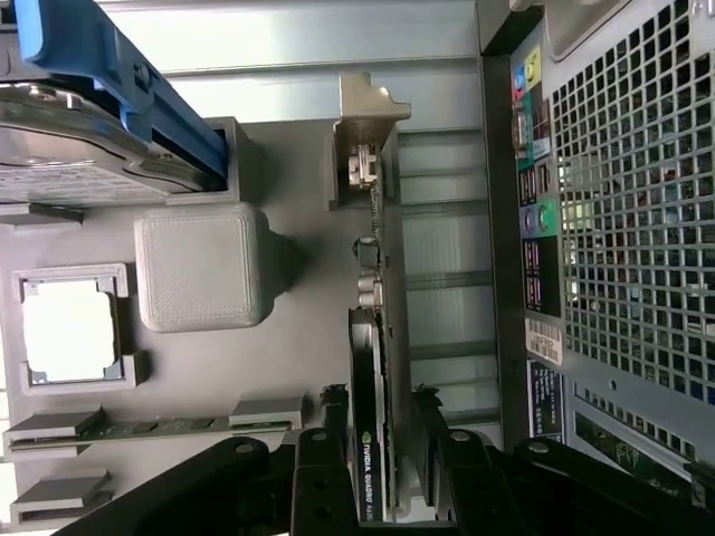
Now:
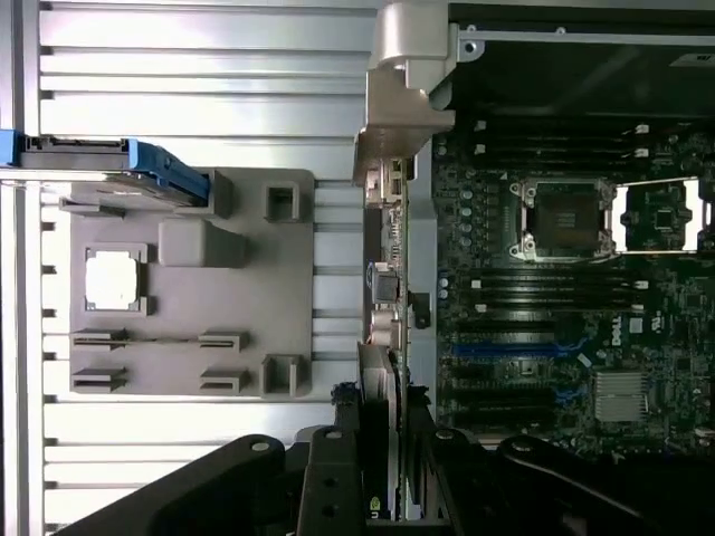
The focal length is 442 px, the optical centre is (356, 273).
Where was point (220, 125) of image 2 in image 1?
[231, 54]
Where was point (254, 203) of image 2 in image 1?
[301, 180]
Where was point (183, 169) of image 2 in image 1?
[180, 105]
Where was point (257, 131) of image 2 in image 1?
[294, 59]
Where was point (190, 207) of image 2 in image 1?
[197, 192]
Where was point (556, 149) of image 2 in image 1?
out of view
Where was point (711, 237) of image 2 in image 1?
out of view
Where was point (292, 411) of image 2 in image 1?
hidden
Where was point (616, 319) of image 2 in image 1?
out of view
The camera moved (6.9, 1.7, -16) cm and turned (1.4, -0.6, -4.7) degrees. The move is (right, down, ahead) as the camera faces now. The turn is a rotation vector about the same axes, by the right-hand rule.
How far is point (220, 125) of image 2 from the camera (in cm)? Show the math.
Match in image 1: (231, 54)
Lens distortion: small
Corrected for the turn = (231, 54) rotated by (-1.4, 0.6, 4.7) degrees = (255, 59)
Parallax in y = 59 - 125 = -66 px
Pixels from centre = 59 - 273 = -214 px
Depth = (focal length * move down - pixels from centre * move ahead) / parallax = (442 * 1.7 - (-214) * (-16)) / (-66) = (751.4 - 3424) / (-66) = -2672.6 / (-66) = 40.5 cm
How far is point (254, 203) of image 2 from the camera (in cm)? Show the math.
Match in image 1: (301, 180)
Lens distortion: small
Corrected for the turn = (301, 180) rotated by (-1.4, 0.6, 4.7) degrees = (313, 187)
Parallax in x = 313 - 254 = 59 px
Pixels from centre = 313 - 356 = -43 px
Depth = (focal length * move right - pixels from centre * move ahead) / parallax = (442 * 6.9 - (-43) * (-16)) / 59 = (3049.8 - 688) / 59 = 2361.8 / 59 = 40.0 cm
